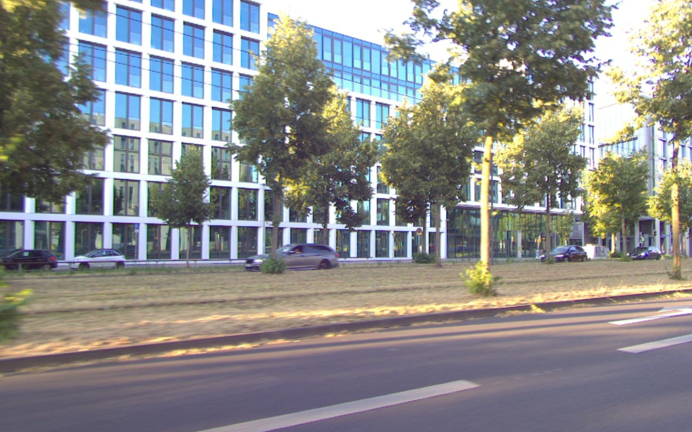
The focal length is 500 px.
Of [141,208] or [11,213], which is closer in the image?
[11,213]

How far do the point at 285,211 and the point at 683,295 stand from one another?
1478 inches

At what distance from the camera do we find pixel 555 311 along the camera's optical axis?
10084 millimetres

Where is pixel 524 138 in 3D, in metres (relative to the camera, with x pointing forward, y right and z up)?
(31.84, 11.11, 4.68)

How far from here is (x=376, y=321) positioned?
813 cm

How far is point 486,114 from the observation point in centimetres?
1130

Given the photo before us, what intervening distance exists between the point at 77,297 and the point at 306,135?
12381mm

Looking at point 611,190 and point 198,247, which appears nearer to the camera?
point 611,190

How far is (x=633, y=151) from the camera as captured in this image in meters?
37.3

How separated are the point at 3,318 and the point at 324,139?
53.6 feet

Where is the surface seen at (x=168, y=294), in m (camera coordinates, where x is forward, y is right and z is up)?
(11.77, -4.31, -1.84)

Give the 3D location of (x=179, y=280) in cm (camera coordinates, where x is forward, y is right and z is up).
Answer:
(1657, -567, -212)

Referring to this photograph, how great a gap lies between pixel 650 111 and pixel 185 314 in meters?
18.7

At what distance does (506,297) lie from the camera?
1075 centimetres

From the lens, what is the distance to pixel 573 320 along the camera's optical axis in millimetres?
8932

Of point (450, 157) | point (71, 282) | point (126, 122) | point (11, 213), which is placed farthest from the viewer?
point (126, 122)

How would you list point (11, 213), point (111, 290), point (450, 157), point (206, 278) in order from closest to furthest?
point (111, 290), point (206, 278), point (450, 157), point (11, 213)

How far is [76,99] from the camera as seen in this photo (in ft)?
51.6

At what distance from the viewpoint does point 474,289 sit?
38.4ft

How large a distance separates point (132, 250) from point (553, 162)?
100 feet

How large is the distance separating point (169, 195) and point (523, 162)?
2242 centimetres

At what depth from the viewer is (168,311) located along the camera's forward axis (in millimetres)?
8945

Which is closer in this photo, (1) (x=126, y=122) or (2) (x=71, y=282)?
(2) (x=71, y=282)
